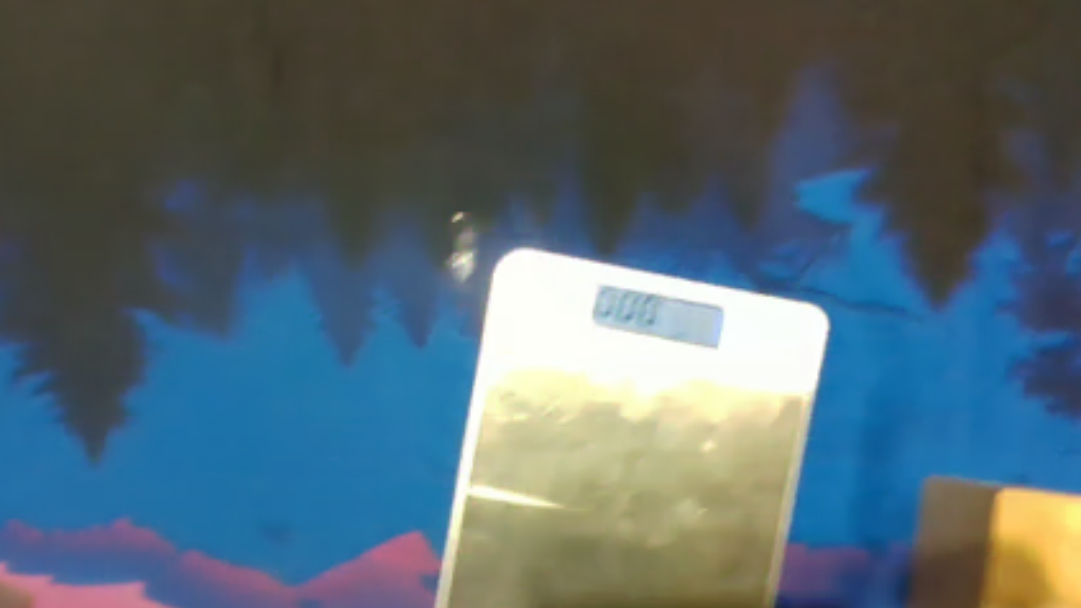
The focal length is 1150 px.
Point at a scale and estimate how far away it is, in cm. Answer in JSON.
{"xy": [645, 381], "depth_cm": 36.8}
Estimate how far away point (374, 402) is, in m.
0.379
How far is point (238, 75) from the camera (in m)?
0.375
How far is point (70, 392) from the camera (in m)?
0.380
